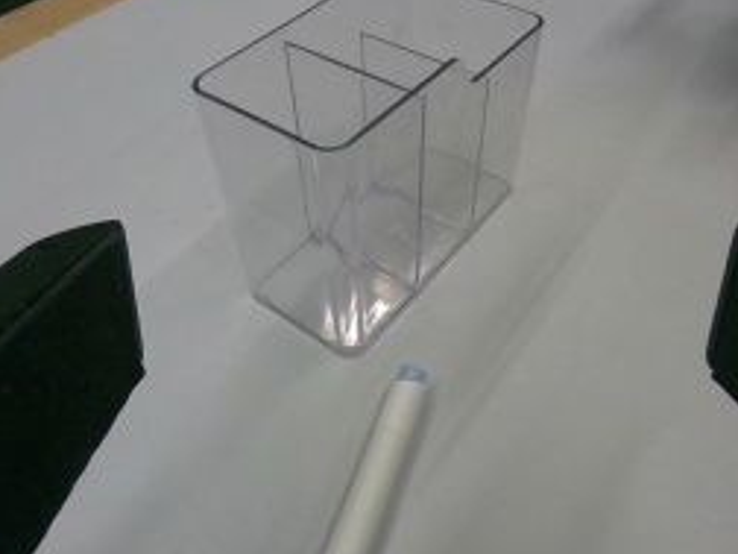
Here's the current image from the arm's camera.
Next, the distance between the surface at (349, 16) and the surface at (320, 288). Roughly is fine. Reply in plain English.
~11 centimetres
So how far is the surface at (519, 109) from the surface at (253, 429)? Roughly is fine. Reply in plain English.
Around 17 centimetres.
Quick sanity check: the surface at (349, 16) more than 59 centimetres out from the camera? Write 1 for yes and 0 for no.
0
the depth at the surface at (581, 335)? Roughly is fine. Reply in plain English.
25 centimetres, roughly.
What depth would a depth sensor at the camera report for the surface at (519, 109)? Roughly is fine. Reply in plain English.
Estimated at 27 centimetres.
Can you tell how far the surface at (320, 288) is from the camera? Roughly is fine. Reply in plain English.
Roughly 23 centimetres.
